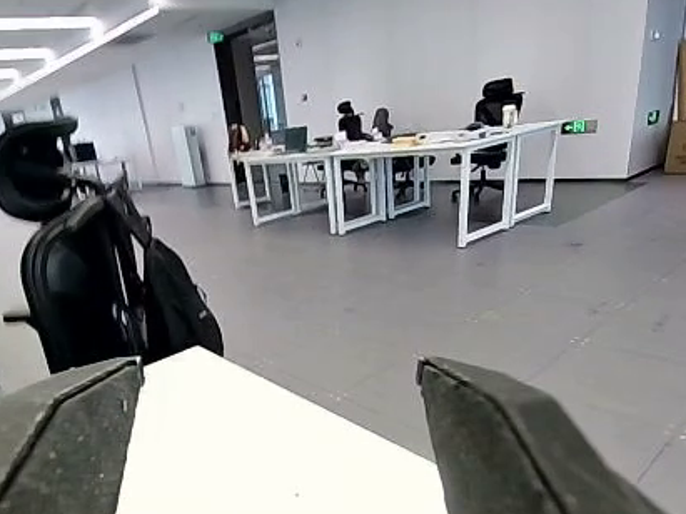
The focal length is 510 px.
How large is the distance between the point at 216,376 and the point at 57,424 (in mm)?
635

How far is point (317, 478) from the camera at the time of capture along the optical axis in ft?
1.446

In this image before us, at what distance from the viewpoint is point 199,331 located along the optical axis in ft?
2.963

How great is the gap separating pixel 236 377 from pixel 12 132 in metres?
0.531

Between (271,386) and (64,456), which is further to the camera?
(271,386)

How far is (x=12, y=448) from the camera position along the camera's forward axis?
5.6 cm

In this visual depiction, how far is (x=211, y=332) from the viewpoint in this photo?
36.45 inches

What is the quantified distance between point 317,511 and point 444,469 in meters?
0.360

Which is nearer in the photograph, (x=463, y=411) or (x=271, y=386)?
(x=463, y=411)

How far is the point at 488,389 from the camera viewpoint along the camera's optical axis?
76 millimetres

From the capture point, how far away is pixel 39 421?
0.061 metres

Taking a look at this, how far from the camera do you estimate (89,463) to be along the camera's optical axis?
0.070 m

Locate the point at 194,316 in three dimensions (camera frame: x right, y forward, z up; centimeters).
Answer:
(-27.3, 90.6, -10.7)

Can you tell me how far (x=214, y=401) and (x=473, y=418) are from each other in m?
0.570

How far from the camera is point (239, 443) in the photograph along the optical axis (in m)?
0.505

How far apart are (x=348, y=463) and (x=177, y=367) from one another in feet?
1.188

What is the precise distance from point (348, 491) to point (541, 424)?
39.8 centimetres

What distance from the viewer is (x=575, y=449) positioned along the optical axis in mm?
63

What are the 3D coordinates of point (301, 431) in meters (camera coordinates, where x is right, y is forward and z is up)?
(-0.043, 0.513, -0.184)

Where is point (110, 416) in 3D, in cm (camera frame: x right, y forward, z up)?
(-4.0, 8.1, -2.7)
